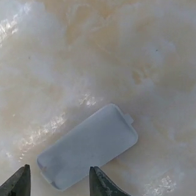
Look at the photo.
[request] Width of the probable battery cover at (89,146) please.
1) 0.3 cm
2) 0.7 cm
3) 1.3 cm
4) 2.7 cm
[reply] 4
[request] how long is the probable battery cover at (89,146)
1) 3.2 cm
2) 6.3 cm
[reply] 2
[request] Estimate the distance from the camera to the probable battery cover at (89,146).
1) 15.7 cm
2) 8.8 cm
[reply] 1
